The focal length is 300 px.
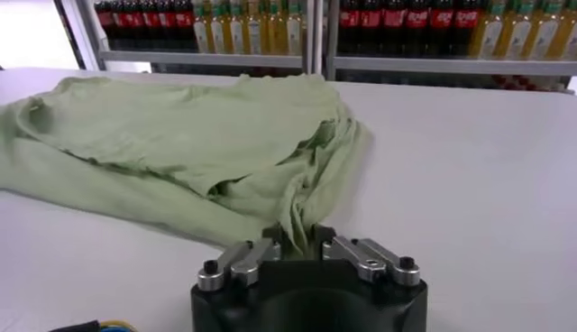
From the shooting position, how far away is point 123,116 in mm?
444

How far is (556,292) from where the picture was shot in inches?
7.61

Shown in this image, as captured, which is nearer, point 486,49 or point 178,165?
point 178,165

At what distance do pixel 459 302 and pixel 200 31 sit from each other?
1188 millimetres

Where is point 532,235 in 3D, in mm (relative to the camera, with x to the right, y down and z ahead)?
(193, 55, 235)

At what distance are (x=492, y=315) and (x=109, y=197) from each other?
0.336 meters

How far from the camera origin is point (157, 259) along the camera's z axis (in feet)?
0.795

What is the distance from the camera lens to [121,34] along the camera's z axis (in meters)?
1.201

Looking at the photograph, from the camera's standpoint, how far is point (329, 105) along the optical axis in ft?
1.477

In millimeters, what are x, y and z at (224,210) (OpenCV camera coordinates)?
(-63, 40, 274)

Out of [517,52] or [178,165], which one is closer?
[178,165]

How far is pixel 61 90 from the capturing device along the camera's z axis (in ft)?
1.722

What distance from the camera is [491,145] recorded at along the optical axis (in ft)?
1.158

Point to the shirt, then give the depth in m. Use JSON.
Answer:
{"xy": [181, 136], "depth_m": 0.388}

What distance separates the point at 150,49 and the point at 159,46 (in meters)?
0.042

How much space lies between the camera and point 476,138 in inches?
14.51

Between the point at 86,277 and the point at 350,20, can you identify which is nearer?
the point at 86,277

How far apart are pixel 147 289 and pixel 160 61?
1182mm
